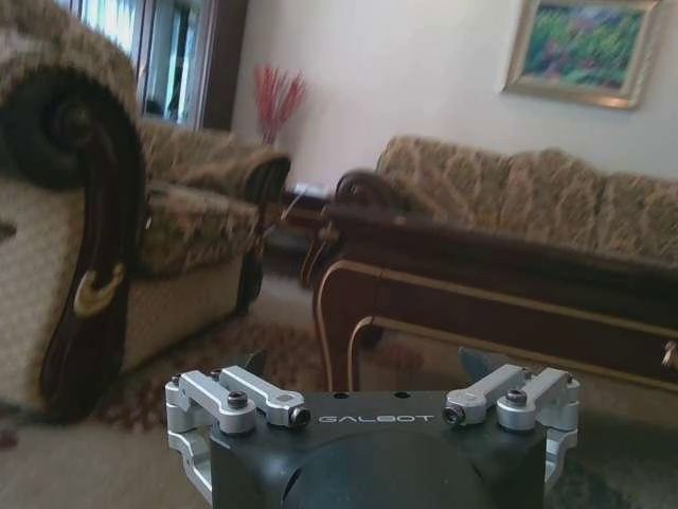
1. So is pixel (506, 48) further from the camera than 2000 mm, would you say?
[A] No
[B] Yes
B
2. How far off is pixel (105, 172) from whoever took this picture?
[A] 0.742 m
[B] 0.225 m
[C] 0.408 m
A
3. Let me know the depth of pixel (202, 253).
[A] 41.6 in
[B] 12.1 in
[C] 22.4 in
A
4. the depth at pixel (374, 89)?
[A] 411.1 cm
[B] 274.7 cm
B
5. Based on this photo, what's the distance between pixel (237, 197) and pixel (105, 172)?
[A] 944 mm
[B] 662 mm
B
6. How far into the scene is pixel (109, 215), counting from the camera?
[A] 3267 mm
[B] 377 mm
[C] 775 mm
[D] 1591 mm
C
